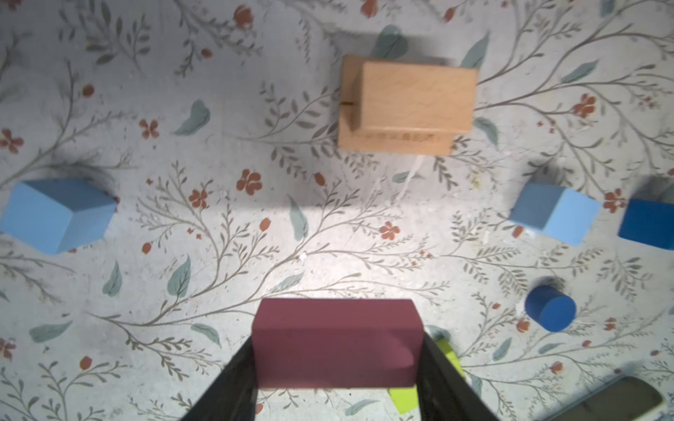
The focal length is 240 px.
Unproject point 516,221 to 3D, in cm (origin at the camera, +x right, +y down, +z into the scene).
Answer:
(13.2, 0.8, 17.4)

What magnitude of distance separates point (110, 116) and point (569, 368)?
1.330ft

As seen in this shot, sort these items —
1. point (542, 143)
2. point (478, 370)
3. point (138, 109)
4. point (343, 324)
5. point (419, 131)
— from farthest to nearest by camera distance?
point (478, 370) > point (542, 143) > point (138, 109) > point (419, 131) > point (343, 324)

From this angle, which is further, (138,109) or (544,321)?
(544,321)

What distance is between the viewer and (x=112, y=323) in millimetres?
174

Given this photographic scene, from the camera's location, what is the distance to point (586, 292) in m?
0.20

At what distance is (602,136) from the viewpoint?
6.90 inches

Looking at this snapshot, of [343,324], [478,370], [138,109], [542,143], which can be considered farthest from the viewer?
[478,370]

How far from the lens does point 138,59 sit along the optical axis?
0.14 meters

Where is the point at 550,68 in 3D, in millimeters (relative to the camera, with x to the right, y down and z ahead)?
(147, -92, 164)

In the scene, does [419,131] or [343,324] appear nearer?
[343,324]

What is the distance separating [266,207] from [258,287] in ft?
0.19

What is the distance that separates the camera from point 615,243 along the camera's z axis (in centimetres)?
19.3

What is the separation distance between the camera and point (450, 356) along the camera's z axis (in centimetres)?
18.5

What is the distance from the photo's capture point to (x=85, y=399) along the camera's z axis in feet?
0.60

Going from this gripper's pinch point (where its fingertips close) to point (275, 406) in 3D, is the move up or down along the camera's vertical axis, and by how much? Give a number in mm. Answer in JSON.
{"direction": "down", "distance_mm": 102}

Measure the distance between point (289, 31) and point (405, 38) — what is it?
74mm

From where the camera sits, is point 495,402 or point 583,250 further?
point 495,402

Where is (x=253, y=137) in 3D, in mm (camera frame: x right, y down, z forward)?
(-56, -46, 157)

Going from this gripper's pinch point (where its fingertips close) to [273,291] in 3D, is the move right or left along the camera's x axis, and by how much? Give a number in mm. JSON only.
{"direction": "left", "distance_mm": 47}

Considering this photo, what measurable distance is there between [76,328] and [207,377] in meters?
0.10

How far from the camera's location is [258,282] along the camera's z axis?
0.18m

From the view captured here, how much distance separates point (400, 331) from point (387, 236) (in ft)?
0.33

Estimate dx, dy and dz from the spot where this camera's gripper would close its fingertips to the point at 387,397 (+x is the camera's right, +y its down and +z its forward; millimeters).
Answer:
(44, 100, 110)

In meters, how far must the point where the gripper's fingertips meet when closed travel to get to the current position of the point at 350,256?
0.09

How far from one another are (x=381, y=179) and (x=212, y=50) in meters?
0.13

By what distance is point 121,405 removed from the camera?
18.7 cm
